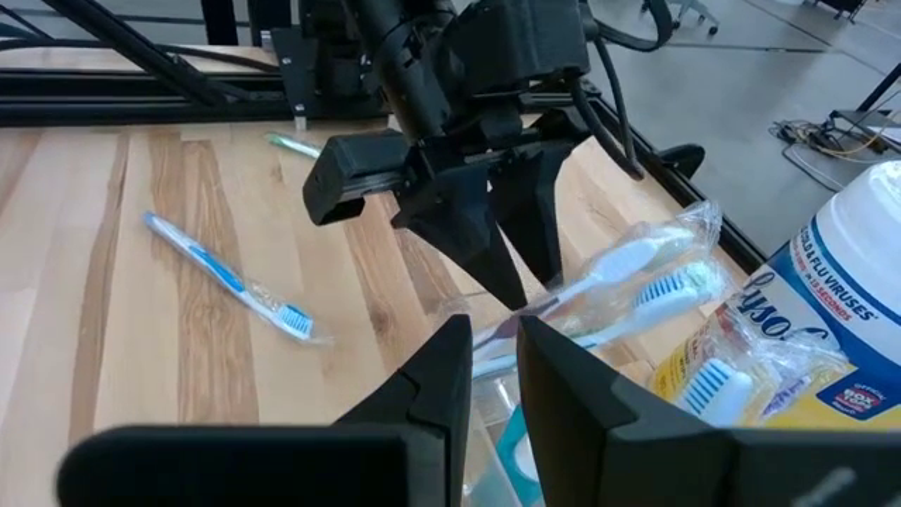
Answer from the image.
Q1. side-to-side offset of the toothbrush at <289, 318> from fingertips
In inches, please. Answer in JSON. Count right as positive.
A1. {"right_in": -5.0}

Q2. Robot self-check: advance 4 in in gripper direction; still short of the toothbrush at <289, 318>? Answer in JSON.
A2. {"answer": true}

